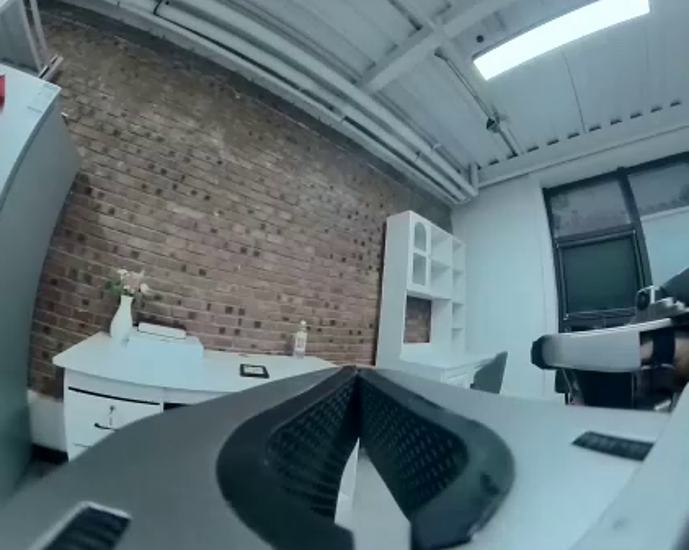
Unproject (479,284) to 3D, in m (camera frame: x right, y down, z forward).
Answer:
(1.459, 0.137, 2.476)

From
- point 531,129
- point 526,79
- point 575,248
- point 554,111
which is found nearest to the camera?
point 526,79

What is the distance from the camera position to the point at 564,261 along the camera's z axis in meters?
2.084

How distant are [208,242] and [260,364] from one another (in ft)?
2.347

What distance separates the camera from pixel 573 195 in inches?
79.70

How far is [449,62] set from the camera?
54.24 inches

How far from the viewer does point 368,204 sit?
205.9cm

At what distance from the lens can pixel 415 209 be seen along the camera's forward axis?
2489mm

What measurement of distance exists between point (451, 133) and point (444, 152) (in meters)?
0.263

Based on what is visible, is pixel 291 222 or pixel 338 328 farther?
pixel 338 328

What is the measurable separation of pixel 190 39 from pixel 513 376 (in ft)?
12.634

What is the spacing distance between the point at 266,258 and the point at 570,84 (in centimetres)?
282.3

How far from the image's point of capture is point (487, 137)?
6.918 ft

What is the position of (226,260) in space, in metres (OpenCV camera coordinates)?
(-0.677, -0.072, 1.349)

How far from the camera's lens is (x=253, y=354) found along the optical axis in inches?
54.22

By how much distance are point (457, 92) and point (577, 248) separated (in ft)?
6.747

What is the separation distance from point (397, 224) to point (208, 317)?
60.51 inches

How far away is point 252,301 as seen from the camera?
1432 millimetres

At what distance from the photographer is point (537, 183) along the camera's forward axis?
84.03 inches

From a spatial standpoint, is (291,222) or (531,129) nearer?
(291,222)

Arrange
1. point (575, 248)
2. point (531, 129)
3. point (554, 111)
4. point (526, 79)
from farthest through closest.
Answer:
point (575, 248), point (531, 129), point (554, 111), point (526, 79)

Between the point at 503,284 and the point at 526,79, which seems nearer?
the point at 526,79

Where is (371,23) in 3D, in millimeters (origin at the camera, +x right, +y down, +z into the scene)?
(161, -1731, 1180)
